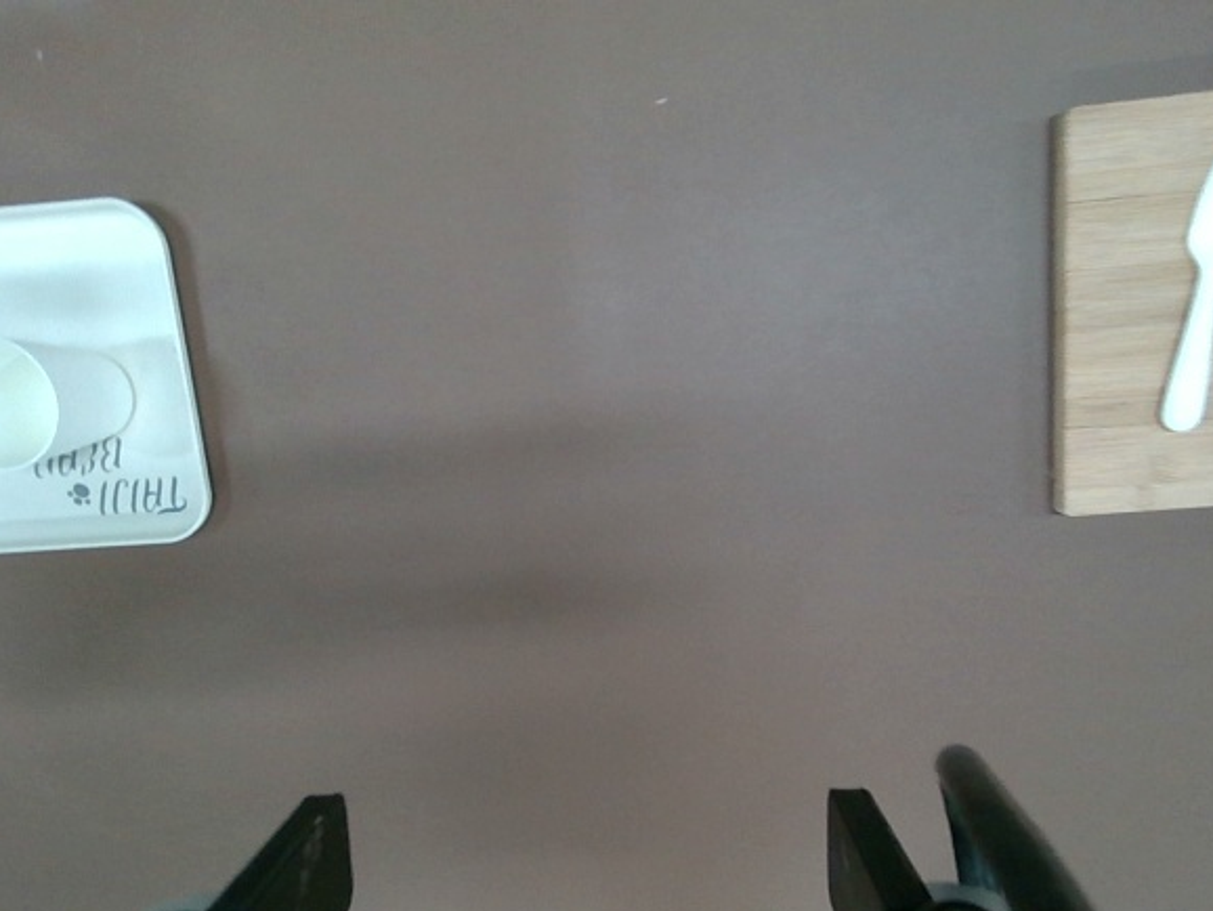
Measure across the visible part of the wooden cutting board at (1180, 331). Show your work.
Physical size ≈ 23.8 cm
Edge pixels: (1180, 95), (1180, 506)
Size in pixels = 506 − 95 = 411 px
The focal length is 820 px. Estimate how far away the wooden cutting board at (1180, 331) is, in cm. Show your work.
Distance = focal length × physical size ÷ size in pixels = 820 × 23.8 ÷ 411 = 47.5 cm
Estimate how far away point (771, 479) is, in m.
0.520
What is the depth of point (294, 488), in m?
0.539
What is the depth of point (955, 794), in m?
0.131
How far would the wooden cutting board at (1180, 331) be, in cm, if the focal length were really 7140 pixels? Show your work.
Distance = focal length × physical size ÷ size in pixels = 7140 × 23.8 ÷ 411 = 413.5 cm
